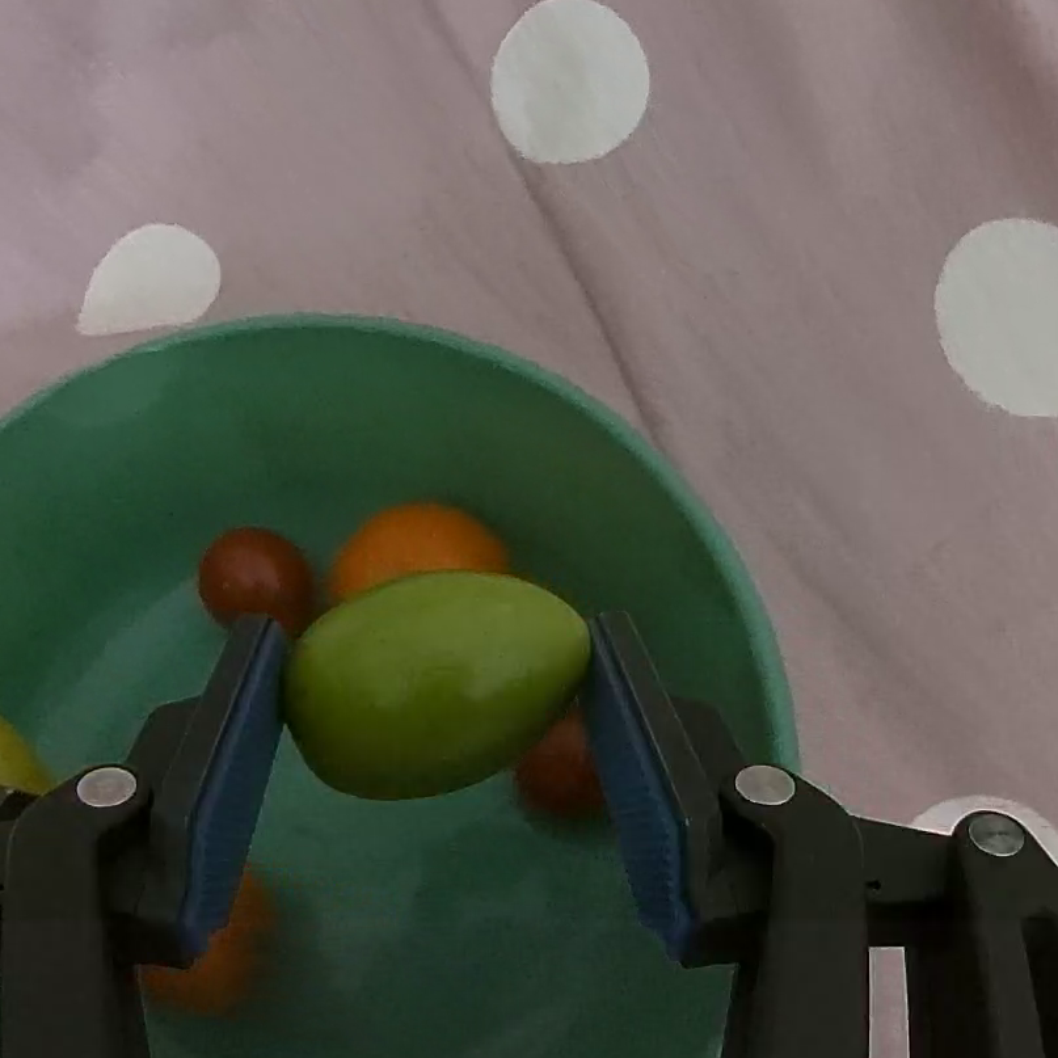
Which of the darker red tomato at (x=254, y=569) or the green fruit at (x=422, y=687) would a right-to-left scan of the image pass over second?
The darker red tomato.
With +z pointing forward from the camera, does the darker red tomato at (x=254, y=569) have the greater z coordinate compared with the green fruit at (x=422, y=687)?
Yes.
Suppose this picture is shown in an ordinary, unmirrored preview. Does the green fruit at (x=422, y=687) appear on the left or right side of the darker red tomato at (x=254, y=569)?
Right.
